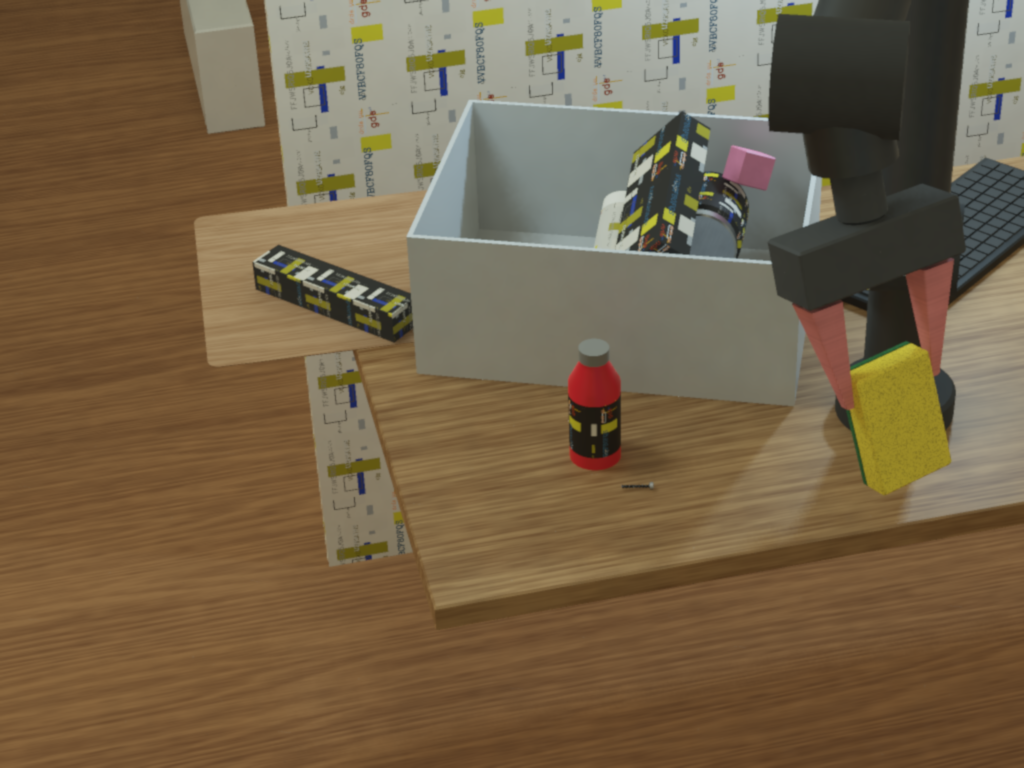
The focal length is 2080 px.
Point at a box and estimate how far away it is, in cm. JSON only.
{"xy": [334, 292], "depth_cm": 228.1}
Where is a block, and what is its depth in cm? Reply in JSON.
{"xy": [749, 168], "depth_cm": 225.7}
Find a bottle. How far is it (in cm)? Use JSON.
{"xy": [594, 408], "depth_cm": 202.6}
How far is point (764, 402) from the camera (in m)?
2.148
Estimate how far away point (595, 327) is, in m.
2.136
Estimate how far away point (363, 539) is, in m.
3.113
